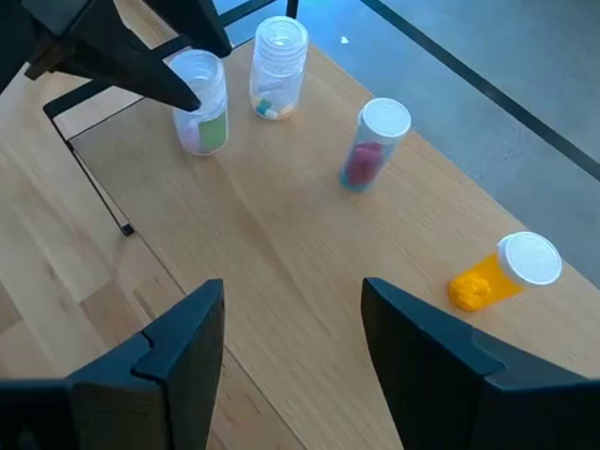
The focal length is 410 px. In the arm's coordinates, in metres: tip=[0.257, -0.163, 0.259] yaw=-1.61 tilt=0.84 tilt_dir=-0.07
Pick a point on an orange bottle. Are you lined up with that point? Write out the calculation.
Orange bottle: pixel (504, 275)
Where the gripper would land if lowered vertically: (272, 363)
Gap right in the image ≈ 0.109 m
Gap up in the image ≈ 0.033 m
Image right, in the arm's axes = (cos(yaw), sin(yaw)) = (cos(-1.61), sin(-1.61)) = (-0.039, -0.999)
Image up, in the arm's axes = (-sin(yaw), cos(yaw)) = (0.999, -0.039)
Move = gap right · image right + gap up · image up = 0.109 · (-0.039, -0.999) + 0.033 · (0.999, -0.039) = (0.029, -0.110) m
New position = tip + move = (0.257, -0.163) + (0.029, -0.110) = (0.286, -0.273) m
Length of the move = √(0.029² + (-0.110)²) = 0.114 m
Lined up (within 0.02 m)? 0.114 ≥ 0.02, so no
